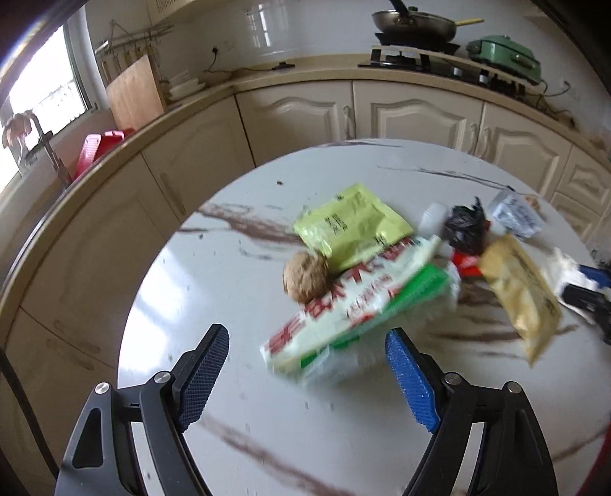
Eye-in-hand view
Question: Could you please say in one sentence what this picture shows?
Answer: A two-fingered gripper is positioned over a round, marble-patterned table scattered with wrappers and other small items in a kitchen.

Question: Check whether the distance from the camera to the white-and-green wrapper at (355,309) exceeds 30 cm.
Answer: Nope.

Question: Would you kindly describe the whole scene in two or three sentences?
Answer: A round white table with brown veining holds several crumpled wrappers, a brown walnut-like object and a piece of black plastic, with the two fingers of a gripper reaching in from the bottom. Behind it, a curved-looking run of cream cabinets supports a wooden-coloured countertop with a stove, a pan and a green appliance. A bright window and a tap are on the left.

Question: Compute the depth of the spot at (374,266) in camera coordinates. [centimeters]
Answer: 16.2

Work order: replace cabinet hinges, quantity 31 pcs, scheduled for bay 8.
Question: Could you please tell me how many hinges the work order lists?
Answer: The work order lists 31 pcs of cabinet hinges.

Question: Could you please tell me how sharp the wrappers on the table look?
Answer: Somewhat soft and blurry.

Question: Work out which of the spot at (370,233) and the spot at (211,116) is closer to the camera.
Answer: spot at (370,233)

